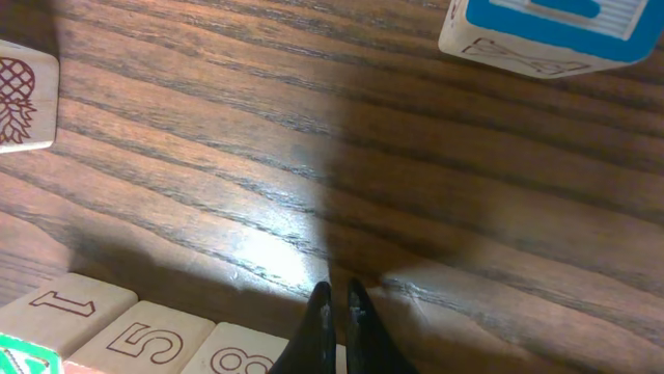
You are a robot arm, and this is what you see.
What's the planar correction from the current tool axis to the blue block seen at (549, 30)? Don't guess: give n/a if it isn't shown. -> right 37 mm and up 71 mm
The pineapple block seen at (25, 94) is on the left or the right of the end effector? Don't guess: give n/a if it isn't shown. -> left
